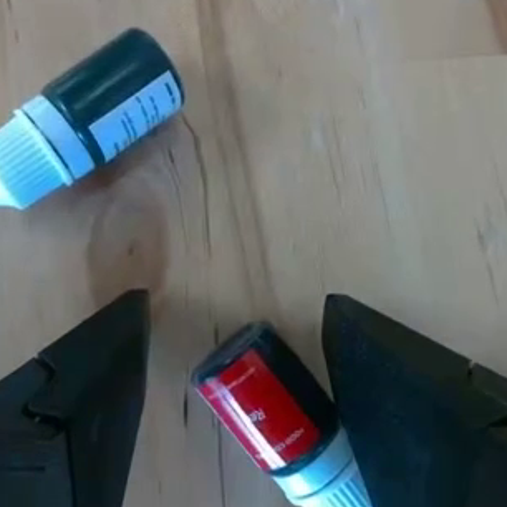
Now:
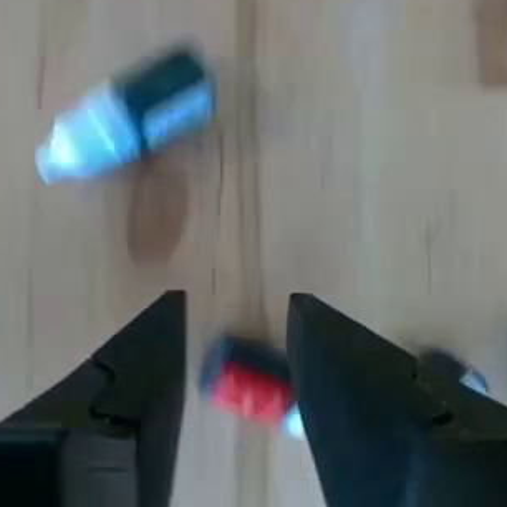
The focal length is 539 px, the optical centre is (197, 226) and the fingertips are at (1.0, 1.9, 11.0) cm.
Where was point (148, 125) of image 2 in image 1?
[97, 126]
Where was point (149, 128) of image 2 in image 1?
[100, 130]
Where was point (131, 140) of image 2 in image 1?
[80, 152]
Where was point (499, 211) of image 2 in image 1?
out of view
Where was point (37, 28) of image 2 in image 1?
out of view
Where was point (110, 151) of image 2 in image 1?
[53, 169]
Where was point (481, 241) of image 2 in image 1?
out of view
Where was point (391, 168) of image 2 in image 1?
[417, 155]
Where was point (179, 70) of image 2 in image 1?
[129, 53]
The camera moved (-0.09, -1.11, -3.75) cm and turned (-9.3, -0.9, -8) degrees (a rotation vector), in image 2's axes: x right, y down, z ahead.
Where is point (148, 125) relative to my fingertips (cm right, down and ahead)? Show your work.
In image 1: (97, 126)
Lens distortion: small
Corrected for the turn = (97, 126) rotated by (9.3, 0.9, 8) degrees = (123, 19)
Shift in y = 19 - 125 = -106 px
Pixels from centre = 19 - 226 = -207 px
Depth = (focal length * move down - pixels from centre * move ahead) / shift = (539 * (-1.11) - (-207) * (-3.75)) / (-106) = (-598.29 - 776.25) / (-106) = -1374.54 / (-106) = 13.0 cm
Right of the camera = (x - centre x) * depth / focal length = (148 - 197) * 13.0 / 539 = -1.2 cm
Down from the camera = (y - centre y) * depth / focal length = (125 - 226) * 13.0 / 539 = -2.4 cm
From the fingertips = (right, down, depth) - fingertips = (-1.2, -2.4, 13.0) - (1.0, 1.9, 11.0) = (-2.2, -4.3, 2.0) cm
Would the fingertips close on that exact spot? no
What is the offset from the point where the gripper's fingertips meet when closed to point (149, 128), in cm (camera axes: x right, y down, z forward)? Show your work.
In image 1: (100, 130)
Lens distortion: small
Corrected for the turn = (100, 130) rotated by (9.3, 0.9, 8) degrees = (126, 24)
Shift in y = 24 - 128 = -104 px
Pixels from centre = 24 - 226 = -202 px
Depth = (focal length * move down - pixels from centre * move ahead) / shift = (539 * (-1.11) - (-202) * (-3.75)) / (-104) = (-598.29 - 757.5) / (-104) = -1355.79 / (-104) = 13.0 cm
Right of the camera = (x - centre x) * depth / focal length = (149 - 197) * 13.0 / 539 = -1.2 cm
Down from the camera = (y - centre y) * depth / focal length = (128 - 226) * 13.0 / 539 = -2.4 cm
From the fingertips = (right, down, depth) - fingertips = (-1.2, -2.4, 13.0) - (1.0, 1.9, 11.0) = (-2.2, -4.3, 2.0) cm
Would the fingertips close on that exact spot? no
